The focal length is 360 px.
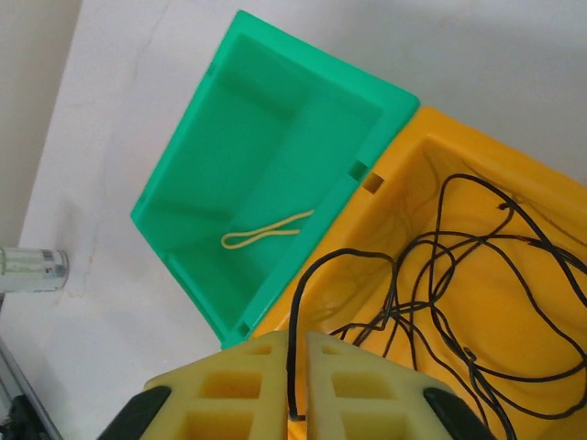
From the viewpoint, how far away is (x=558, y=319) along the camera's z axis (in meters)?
0.161

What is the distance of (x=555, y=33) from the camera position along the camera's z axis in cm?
17.7

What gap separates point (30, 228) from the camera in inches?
19.64

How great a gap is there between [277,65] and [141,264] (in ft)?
0.769

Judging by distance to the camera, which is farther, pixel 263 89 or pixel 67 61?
pixel 67 61

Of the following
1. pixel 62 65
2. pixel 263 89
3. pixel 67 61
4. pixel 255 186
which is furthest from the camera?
pixel 62 65

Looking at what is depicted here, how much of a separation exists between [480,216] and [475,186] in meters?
0.016

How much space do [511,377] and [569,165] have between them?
104mm

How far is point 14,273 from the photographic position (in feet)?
1.245

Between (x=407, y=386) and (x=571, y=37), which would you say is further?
(x=571, y=37)

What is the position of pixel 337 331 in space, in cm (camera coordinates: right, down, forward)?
(2.6, 6.3, 20.5)

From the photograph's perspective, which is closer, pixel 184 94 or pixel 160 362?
pixel 160 362

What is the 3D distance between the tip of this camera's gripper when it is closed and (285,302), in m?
0.061

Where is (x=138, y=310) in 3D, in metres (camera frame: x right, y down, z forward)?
(-0.147, 0.086, 0.343)

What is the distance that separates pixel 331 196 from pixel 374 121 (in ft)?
0.127

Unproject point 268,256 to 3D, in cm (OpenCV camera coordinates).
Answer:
(-1.7, 2.6, 25.8)

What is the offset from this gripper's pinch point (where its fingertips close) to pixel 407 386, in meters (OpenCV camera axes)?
(0.020, -0.003, -0.029)

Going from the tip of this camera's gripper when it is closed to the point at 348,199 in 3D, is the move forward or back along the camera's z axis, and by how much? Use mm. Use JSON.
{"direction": "forward", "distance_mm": 51}

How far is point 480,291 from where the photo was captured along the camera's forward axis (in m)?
0.180

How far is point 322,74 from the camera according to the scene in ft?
0.522

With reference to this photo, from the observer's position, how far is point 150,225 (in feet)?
0.767

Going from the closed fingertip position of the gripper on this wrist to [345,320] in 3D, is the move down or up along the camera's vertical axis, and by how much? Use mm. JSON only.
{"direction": "down", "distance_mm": 24}

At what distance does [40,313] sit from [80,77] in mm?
308

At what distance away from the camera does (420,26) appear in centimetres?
21.6

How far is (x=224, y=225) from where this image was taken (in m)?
0.278

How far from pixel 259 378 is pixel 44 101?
25.27 inches

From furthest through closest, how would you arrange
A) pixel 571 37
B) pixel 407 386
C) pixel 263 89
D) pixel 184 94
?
pixel 184 94, pixel 263 89, pixel 571 37, pixel 407 386
